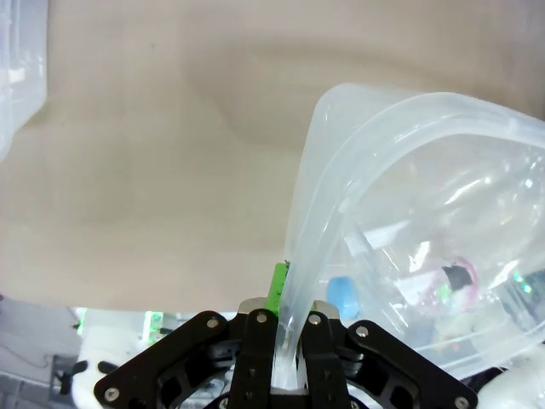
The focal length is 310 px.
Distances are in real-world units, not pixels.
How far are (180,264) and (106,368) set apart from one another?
256mm

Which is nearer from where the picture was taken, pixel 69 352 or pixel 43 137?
pixel 43 137

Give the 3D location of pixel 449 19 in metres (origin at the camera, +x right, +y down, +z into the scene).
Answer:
(0.184, -0.198, 0.240)

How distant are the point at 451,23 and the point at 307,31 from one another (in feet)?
0.529

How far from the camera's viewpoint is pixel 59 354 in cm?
176.8

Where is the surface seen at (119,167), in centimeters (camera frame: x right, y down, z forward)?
(-15.4, -4.2, 28.3)

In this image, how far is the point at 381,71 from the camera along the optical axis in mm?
267

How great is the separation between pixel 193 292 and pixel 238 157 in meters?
0.195

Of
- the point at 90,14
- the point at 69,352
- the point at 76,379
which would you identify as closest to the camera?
the point at 90,14

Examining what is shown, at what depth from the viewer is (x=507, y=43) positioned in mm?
254

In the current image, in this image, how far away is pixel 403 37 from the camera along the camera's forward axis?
250 mm

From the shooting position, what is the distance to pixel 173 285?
0.374 m

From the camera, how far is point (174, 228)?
1.082 feet

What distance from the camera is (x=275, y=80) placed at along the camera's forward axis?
0.262 m

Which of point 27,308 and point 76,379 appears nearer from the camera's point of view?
point 76,379

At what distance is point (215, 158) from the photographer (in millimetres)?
294

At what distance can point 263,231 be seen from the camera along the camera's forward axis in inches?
13.71

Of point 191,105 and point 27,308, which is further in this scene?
point 27,308

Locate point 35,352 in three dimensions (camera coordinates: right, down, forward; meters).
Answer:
(-1.893, 1.144, 1.739)

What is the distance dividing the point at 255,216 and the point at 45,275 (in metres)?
0.309

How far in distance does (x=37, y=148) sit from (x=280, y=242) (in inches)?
11.65

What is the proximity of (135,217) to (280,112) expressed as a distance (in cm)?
19.0

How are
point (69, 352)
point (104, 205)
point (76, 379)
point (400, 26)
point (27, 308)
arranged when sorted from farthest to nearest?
point (69, 352) > point (27, 308) > point (76, 379) > point (104, 205) > point (400, 26)
